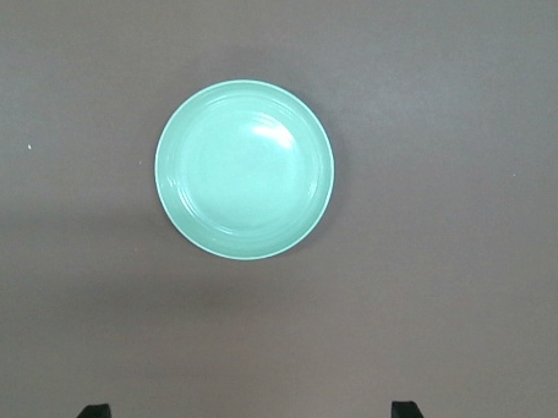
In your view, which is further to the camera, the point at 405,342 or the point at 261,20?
the point at 405,342

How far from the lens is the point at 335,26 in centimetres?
53.1

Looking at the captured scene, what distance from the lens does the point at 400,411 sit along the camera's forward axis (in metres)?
0.136

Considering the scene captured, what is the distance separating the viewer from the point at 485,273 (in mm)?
557

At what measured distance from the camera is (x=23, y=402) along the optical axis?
23.45 inches

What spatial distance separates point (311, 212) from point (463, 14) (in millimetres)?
271

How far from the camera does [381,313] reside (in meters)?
0.567

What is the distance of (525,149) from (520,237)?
102mm

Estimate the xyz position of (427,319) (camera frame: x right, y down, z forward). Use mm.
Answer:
(181, 135, 566)

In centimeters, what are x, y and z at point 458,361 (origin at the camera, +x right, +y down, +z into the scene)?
(22.2, 18.9, 57.2)

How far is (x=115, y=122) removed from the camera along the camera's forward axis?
1.805ft

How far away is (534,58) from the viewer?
52.7cm

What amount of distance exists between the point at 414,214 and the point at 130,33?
0.381 metres

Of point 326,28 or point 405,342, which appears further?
point 405,342

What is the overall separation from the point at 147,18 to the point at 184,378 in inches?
16.80

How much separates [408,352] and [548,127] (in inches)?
12.14

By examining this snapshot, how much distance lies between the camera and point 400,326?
0.568 meters

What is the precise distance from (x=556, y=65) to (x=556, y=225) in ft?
0.591

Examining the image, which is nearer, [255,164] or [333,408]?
[255,164]

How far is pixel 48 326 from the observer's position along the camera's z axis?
0.582 m

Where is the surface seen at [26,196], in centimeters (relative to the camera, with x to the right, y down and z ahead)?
(-29.9, -1.5, 56.3)
